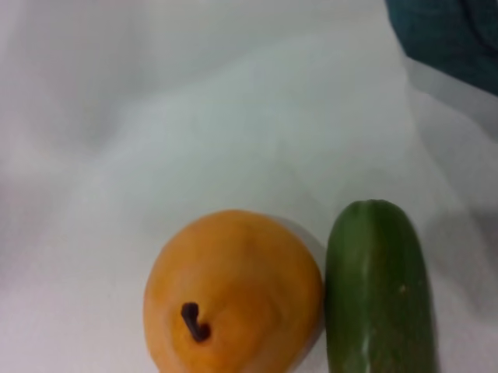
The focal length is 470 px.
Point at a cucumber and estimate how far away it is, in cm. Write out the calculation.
Location: (377, 294)
Opposite edges: (325, 291), (428, 285)
Size in the image = sqrt((428 - 325)**2 + (291 - 285)**2) = 103 px
Real size ~ 4.1 cm
Distance = focal length * real size / size in the image = 470 * 4.1 / 103 = 18.7 cm
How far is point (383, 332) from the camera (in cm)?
17.7
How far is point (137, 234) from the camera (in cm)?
22.8
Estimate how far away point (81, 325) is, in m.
0.220
